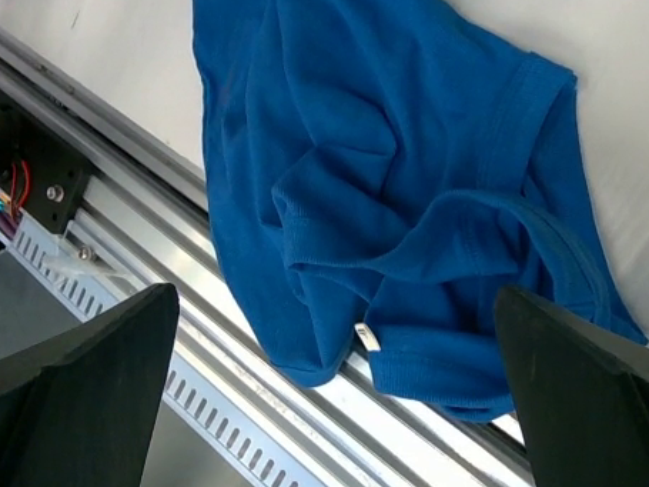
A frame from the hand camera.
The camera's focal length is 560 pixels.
The gap between the jaw tips and the metal rail is about 32.3 centimetres.
Measured along the approach axis, the fingertips are short of the blue garment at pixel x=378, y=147 by 16.0 centimetres.
Relative to the end effector, the blue garment falls on the right.
